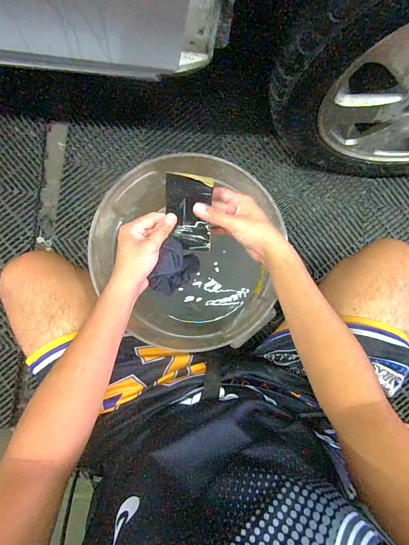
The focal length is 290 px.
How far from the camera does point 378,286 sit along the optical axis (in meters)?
0.44

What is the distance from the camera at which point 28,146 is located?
2.596 ft

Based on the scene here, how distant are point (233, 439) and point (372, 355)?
24.8 cm

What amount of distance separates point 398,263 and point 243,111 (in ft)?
1.73

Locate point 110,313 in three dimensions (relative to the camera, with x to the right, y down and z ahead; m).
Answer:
(-0.129, 0.058, 0.406)

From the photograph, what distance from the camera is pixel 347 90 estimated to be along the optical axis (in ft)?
1.53

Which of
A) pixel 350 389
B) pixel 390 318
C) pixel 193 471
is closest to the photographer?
pixel 193 471

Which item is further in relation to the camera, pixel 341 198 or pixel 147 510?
pixel 341 198

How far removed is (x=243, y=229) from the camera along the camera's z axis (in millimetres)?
406

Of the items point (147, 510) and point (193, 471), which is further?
point (193, 471)

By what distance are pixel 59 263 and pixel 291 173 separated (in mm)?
584

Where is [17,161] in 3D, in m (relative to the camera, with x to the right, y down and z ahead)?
(-0.486, -0.286, 0.790)

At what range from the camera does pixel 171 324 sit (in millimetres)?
572

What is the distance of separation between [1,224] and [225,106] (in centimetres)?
64.9

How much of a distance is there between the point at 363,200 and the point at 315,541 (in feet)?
2.43

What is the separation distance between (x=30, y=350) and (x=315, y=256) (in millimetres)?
643

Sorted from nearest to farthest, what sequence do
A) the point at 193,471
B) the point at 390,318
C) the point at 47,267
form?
the point at 193,471, the point at 390,318, the point at 47,267

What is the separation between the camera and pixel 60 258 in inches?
20.61

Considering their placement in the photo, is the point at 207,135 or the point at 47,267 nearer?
the point at 47,267

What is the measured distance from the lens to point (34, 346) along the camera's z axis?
1.496 feet

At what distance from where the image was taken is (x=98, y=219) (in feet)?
1.55

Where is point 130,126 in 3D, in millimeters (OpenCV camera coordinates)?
(-188, -373, 768)

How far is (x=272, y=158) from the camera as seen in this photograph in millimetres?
748
